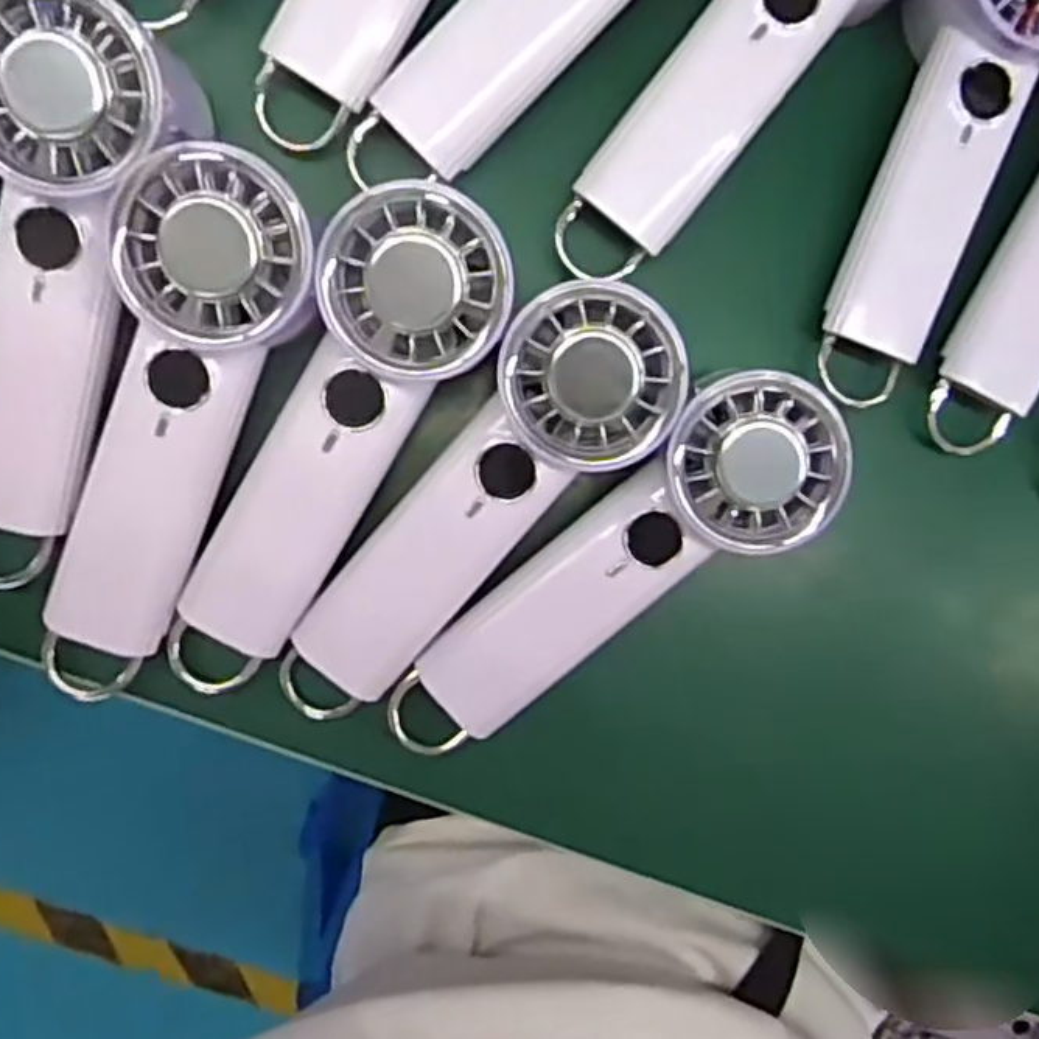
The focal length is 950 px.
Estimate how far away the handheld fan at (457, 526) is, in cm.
33.9
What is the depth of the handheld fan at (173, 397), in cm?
32.8
